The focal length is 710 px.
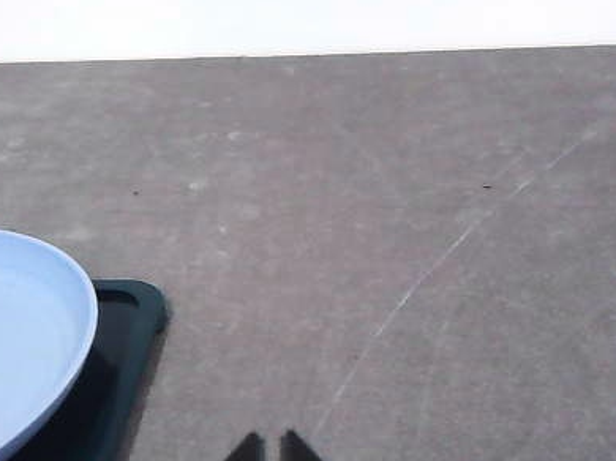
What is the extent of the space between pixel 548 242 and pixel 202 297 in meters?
0.195

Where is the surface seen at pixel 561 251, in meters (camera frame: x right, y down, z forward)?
(0.138, 0.012, 0.399)

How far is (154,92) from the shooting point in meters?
0.636

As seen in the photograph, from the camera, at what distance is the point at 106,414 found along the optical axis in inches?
11.15

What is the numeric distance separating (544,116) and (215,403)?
383 millimetres

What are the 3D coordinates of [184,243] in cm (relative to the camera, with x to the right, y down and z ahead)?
(-7.2, 0.8, 41.2)

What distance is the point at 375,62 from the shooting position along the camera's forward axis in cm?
69.7

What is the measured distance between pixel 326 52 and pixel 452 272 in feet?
1.307

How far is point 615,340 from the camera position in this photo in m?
0.332

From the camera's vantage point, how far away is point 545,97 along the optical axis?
602 mm

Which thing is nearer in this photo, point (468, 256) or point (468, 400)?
point (468, 400)

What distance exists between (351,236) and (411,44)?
0.362m

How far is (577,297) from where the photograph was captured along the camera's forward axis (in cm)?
36.1

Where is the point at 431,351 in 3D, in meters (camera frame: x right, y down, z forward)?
(0.057, 0.055, 0.326)

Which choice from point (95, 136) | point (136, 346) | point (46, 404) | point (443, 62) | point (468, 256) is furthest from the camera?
point (443, 62)

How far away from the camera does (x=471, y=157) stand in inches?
19.93

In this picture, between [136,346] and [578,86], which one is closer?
[136,346]

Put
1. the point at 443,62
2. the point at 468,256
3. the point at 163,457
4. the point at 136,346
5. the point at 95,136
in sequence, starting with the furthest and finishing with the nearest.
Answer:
1. the point at 443,62
2. the point at 95,136
3. the point at 468,256
4. the point at 136,346
5. the point at 163,457

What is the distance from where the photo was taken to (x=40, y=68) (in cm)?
70.4

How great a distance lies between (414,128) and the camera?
55.4 cm

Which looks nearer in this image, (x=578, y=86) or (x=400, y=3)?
(x=578, y=86)

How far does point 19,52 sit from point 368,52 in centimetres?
35.0

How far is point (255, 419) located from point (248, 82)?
424 mm
